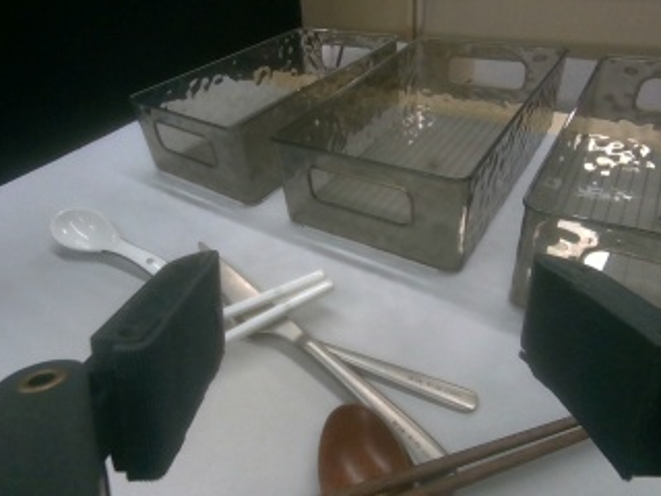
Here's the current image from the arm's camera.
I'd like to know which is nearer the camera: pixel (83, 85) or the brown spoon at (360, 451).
brown spoon at (360, 451)
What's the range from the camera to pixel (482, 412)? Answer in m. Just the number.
0.232
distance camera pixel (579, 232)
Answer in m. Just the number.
0.226
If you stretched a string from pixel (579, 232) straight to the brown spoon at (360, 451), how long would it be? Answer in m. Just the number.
0.152
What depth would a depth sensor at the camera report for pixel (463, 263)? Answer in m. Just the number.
0.309
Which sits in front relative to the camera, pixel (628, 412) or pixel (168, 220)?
pixel (628, 412)
